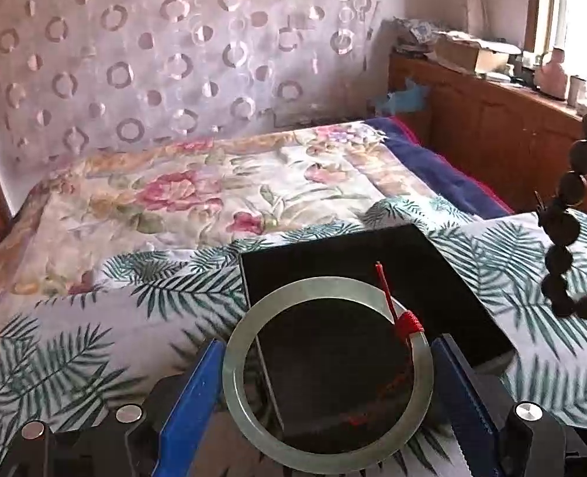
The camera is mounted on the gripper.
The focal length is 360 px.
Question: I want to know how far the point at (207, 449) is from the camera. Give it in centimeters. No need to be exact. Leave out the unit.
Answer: 18

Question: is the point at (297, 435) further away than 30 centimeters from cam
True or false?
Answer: False

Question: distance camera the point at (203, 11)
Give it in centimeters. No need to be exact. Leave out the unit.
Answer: 157

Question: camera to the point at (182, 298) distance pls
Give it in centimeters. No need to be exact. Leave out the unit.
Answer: 28

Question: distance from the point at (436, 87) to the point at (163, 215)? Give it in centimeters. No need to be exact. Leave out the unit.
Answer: 154

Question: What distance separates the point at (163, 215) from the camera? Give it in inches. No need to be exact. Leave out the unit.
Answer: 36

